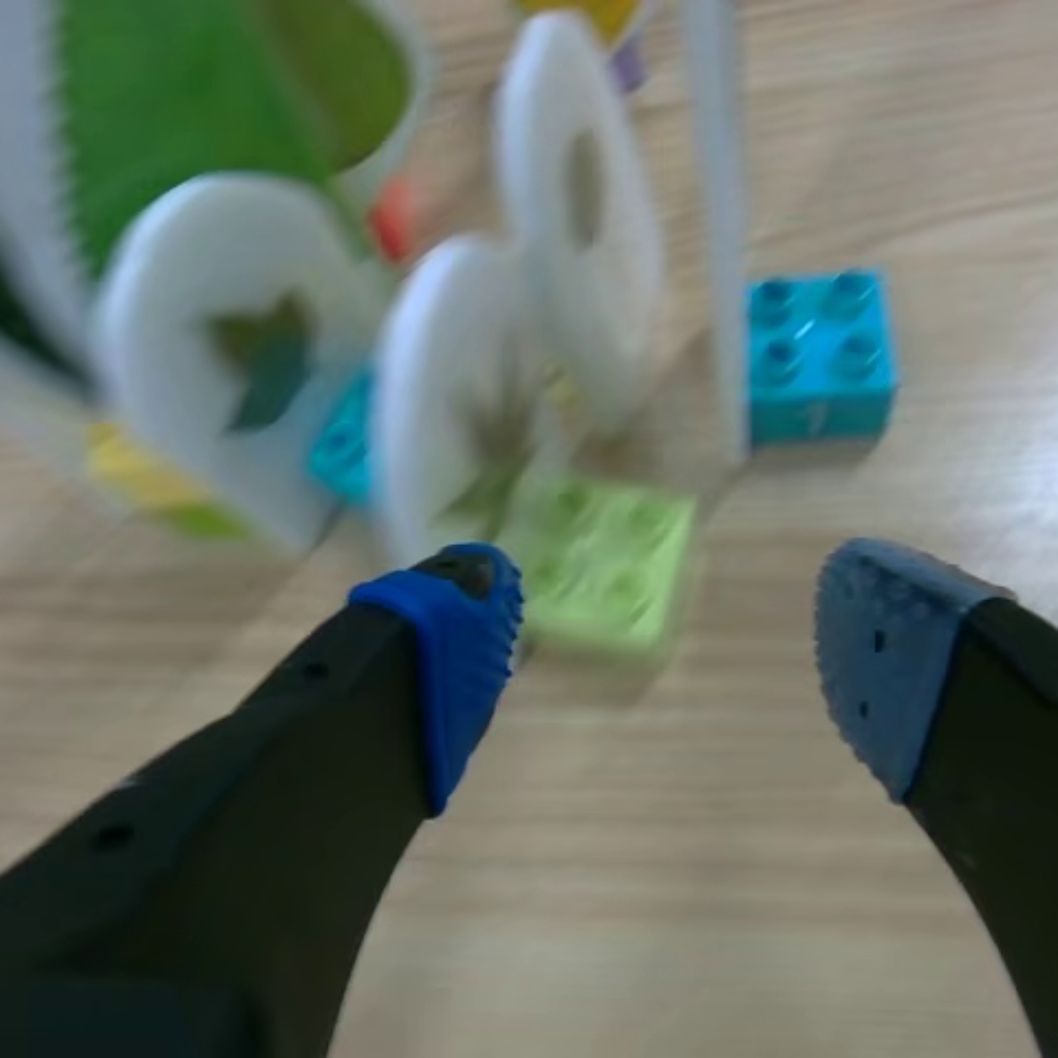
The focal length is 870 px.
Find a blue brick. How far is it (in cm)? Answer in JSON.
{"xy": [825, 355], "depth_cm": 18.3}
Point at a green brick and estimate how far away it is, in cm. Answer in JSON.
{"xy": [594, 569], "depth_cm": 17.2}
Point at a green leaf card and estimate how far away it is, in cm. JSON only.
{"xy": [221, 113], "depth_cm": 15.3}
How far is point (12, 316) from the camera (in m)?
0.144
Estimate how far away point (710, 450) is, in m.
0.203
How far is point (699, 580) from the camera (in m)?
0.191
